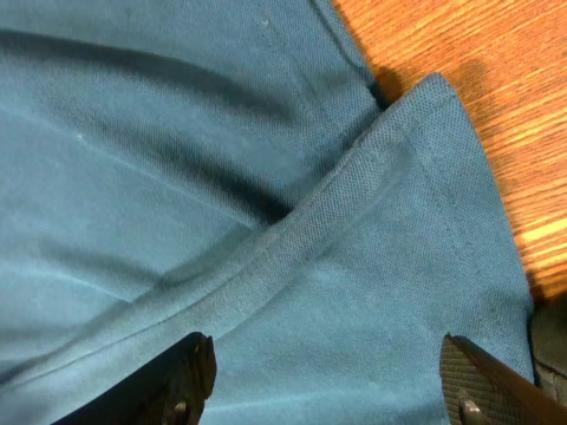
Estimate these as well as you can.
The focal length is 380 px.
Compute the distance along the gripper's forward axis from the finger tips to the blue garment @ (197,190). Answer in metres.
0.103m.
Relative to the gripper, how far over to the left or right is the blue garment @ (197,190) (metres)?
Left: 0.064m.
